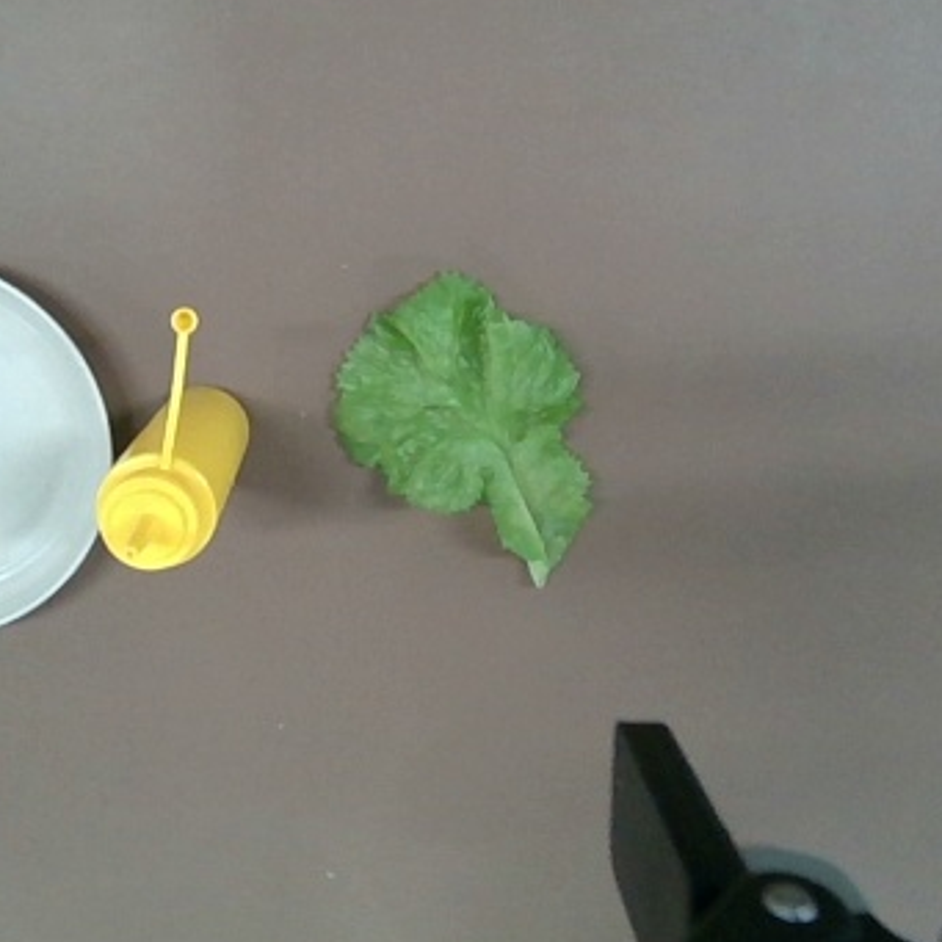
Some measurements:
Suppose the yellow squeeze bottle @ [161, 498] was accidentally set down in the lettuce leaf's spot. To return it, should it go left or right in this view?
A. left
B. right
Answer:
A. left
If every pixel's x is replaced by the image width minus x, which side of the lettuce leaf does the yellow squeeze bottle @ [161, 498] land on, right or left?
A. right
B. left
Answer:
A. right
